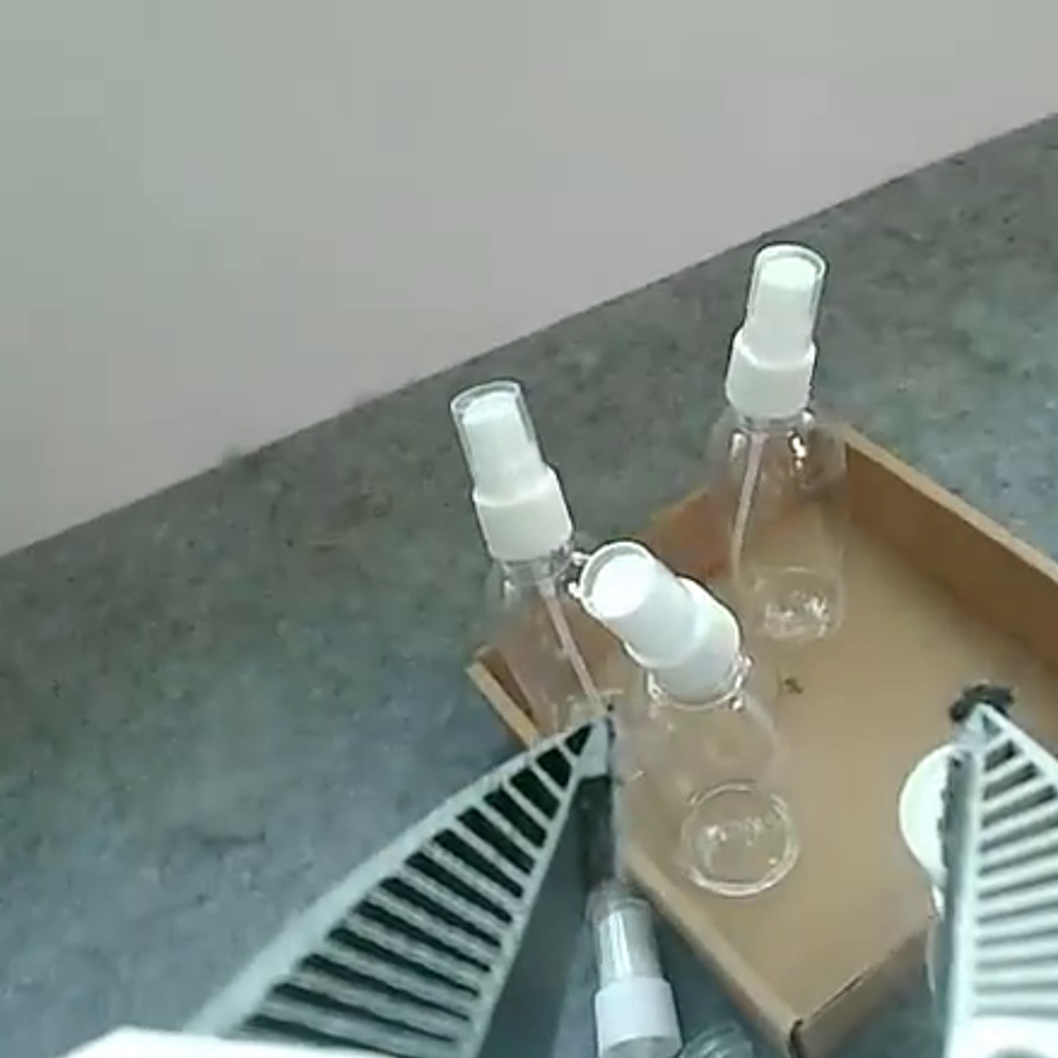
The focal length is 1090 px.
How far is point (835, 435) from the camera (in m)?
0.319
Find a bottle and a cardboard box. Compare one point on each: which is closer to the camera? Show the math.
Bottle: pixel (777, 459), depth ≈ 30.9 cm
Cardboard box: pixel (953, 608), depth ≈ 36.2 cm
Compare the depths: 30.9 < 36.2
Closer: bottle
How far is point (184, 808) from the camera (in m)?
0.368
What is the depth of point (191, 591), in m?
0.424
